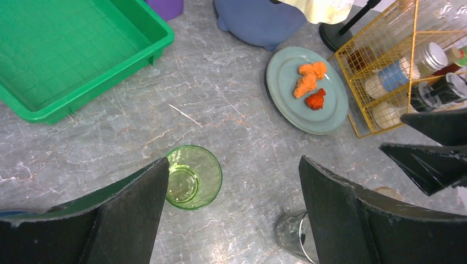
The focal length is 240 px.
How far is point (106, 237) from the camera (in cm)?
7.6
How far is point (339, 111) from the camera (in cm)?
55.1
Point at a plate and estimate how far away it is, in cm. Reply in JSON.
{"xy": [283, 82], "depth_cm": 52.4}
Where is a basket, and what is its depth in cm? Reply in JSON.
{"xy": [385, 82], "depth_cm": 53.4}
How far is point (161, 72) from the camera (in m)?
0.433
